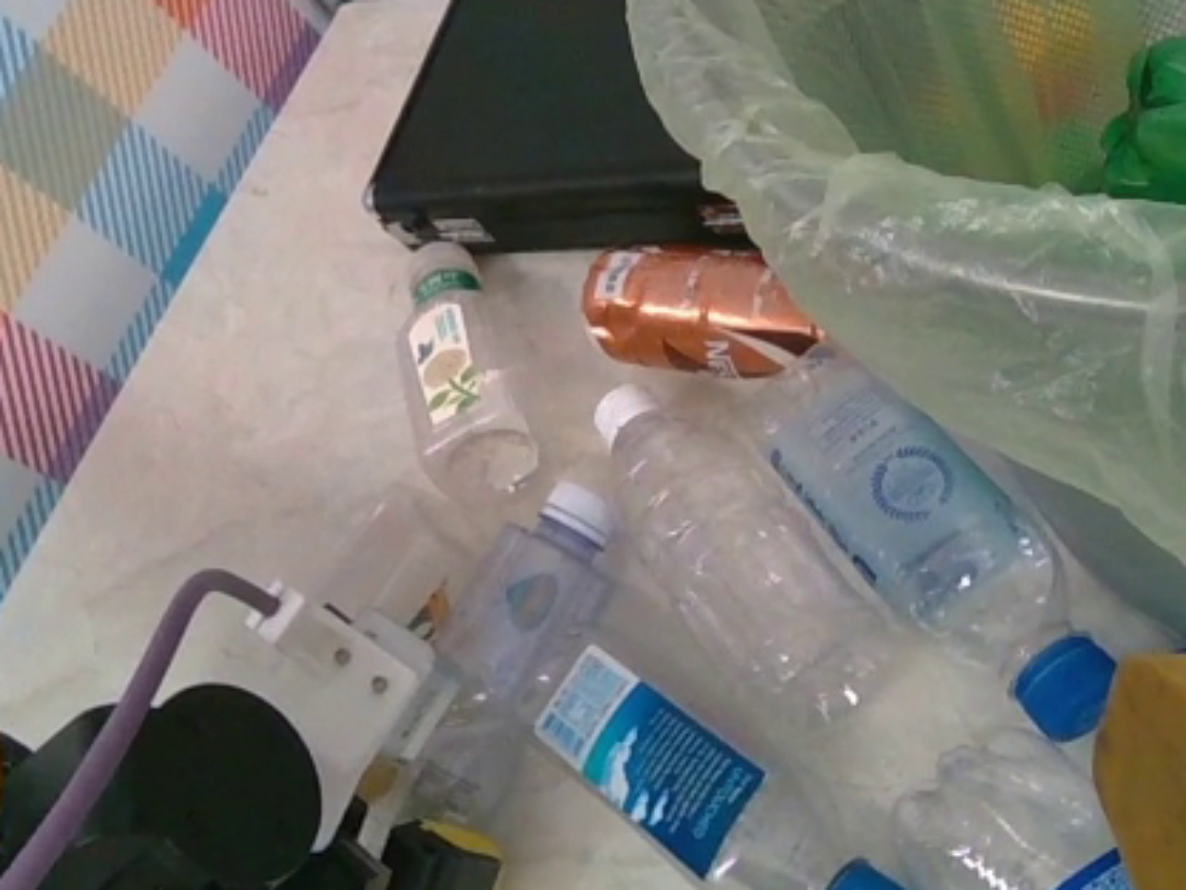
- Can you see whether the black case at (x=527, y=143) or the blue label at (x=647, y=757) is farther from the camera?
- The black case.
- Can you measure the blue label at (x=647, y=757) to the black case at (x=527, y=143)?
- Roughly 12.5 in.
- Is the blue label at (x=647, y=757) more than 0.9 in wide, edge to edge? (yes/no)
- Yes.
